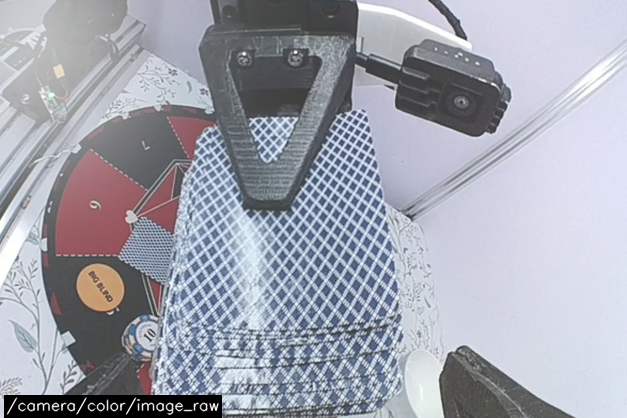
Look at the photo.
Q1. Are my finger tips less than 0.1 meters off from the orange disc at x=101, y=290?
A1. No.

